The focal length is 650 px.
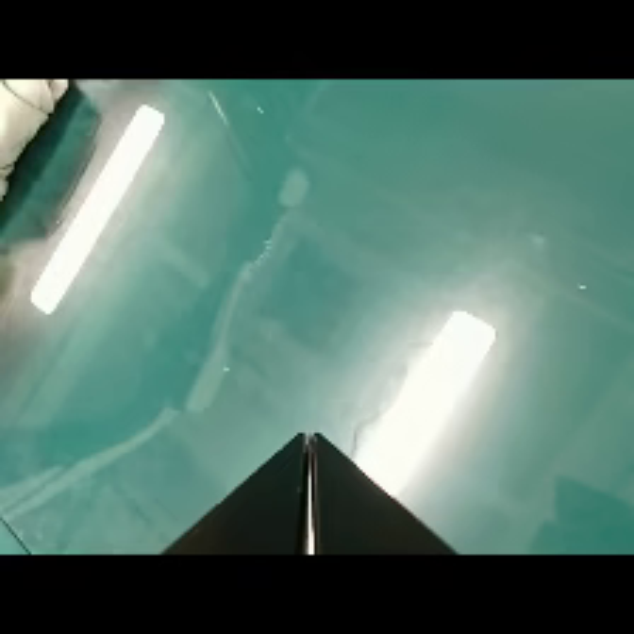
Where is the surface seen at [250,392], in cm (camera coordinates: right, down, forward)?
(-1.6, 2.6, 42.3)

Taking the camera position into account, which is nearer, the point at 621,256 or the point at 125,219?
the point at 621,256

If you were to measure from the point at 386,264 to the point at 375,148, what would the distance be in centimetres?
8.1

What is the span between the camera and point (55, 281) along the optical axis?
1.795 feet

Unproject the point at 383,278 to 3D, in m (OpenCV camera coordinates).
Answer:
(0.066, -0.045, 0.398)

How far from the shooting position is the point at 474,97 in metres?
0.39

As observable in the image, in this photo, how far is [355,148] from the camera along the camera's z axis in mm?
427

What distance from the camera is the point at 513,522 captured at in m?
0.34

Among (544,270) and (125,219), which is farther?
(125,219)

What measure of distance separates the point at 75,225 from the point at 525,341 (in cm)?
37.4

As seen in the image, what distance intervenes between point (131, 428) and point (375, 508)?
14.75 inches

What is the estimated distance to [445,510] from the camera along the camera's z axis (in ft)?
1.18

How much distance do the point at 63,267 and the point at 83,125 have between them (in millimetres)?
126

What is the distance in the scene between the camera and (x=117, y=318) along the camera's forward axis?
503mm

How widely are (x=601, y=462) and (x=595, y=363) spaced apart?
0.05m

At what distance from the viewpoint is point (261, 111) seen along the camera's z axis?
47.0 cm

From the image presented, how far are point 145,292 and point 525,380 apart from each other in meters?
0.28

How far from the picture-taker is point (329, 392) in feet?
1.31

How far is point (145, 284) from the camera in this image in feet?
1.62

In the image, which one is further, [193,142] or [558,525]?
[193,142]

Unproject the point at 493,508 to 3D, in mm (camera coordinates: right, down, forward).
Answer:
(117, 84, 348)
